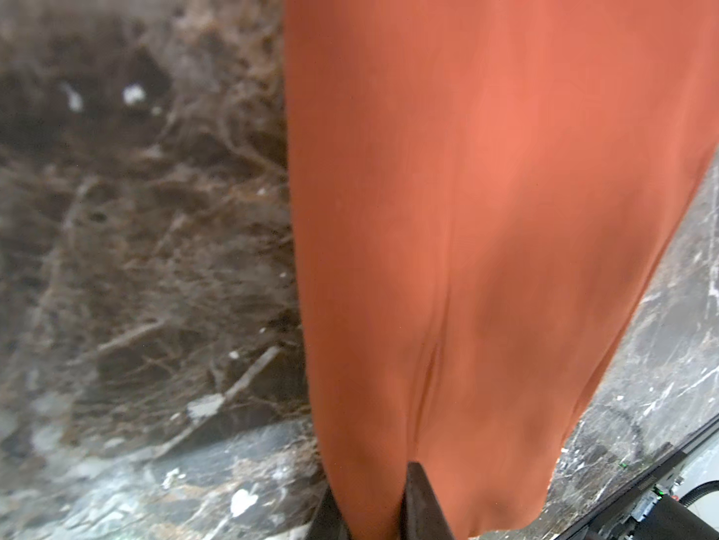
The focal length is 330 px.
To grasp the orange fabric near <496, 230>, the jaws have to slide right.
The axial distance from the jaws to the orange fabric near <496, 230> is 3 centimeters.
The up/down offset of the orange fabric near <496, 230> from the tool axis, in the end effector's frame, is 6 centimeters up.
